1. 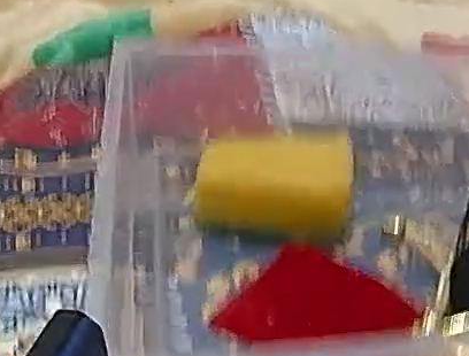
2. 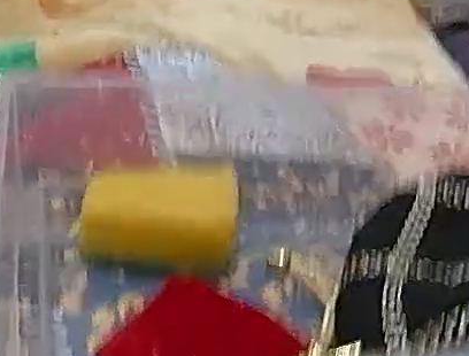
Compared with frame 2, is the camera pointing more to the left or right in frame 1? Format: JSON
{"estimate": "left"}
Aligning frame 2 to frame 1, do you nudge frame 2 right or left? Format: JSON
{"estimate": "right"}
